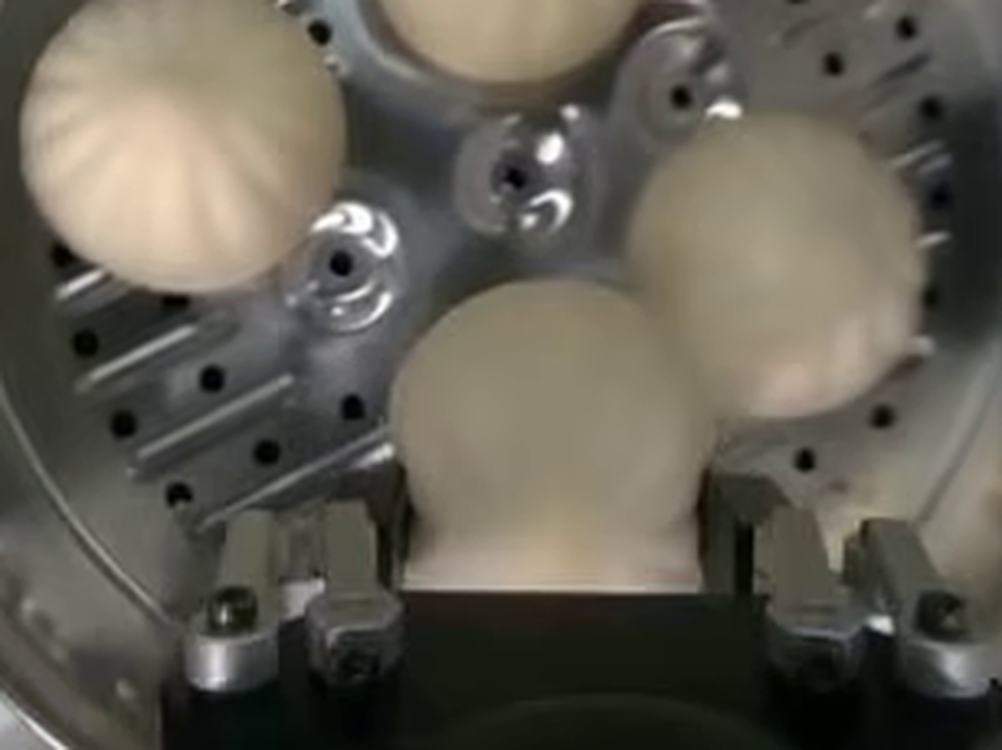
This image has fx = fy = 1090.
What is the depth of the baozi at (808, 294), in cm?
26.6
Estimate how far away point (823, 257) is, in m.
0.248
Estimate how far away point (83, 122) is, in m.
0.233
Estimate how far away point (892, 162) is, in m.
0.294
